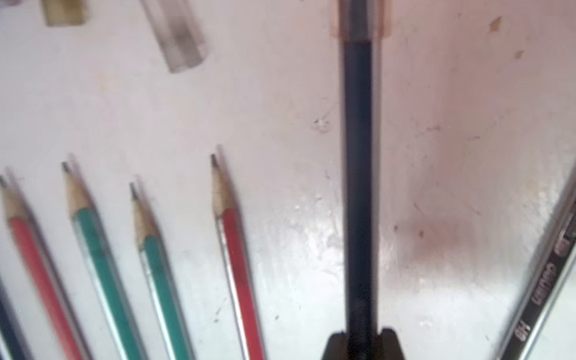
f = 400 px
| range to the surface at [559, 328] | 11 cm |
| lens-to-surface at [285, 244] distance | 14 cm |
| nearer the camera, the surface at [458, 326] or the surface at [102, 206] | the surface at [458, 326] |
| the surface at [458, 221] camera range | 12 cm |
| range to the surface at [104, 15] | 14 cm |
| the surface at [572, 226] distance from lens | 10 cm |
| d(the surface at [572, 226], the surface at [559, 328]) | 3 cm |
